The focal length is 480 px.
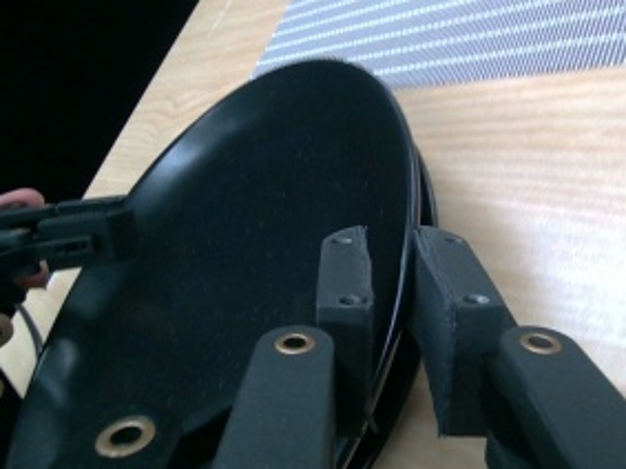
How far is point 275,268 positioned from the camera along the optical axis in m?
0.214

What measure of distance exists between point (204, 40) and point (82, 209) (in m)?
0.248

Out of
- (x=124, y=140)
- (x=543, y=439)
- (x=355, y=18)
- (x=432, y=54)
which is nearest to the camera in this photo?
(x=543, y=439)

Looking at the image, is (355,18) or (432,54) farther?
(355,18)

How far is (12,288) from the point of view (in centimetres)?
23.3

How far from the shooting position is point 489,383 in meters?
0.071

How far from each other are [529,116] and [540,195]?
1.41 inches

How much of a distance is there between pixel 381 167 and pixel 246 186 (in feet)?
0.315

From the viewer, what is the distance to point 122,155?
44.0cm

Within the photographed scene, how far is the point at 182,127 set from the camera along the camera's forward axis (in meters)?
0.383

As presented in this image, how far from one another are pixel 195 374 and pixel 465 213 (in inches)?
5.30

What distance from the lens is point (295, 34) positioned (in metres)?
0.329

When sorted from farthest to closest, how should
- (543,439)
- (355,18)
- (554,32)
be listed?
(355,18)
(554,32)
(543,439)

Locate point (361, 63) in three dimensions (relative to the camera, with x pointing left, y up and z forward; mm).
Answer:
(-27, 93, 261)

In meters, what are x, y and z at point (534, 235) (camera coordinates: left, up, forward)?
(-0.073, 0.000, 0.152)

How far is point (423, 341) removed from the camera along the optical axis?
0.291 feet

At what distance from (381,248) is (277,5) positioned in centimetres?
27.9

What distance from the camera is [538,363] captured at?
0.064 metres

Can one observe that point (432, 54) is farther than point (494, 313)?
Yes

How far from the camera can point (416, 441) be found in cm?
14.8

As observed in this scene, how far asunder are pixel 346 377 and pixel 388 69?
200 millimetres

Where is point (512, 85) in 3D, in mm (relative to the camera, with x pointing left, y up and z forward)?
(-79, 60, 186)

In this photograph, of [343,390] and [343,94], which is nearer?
[343,390]
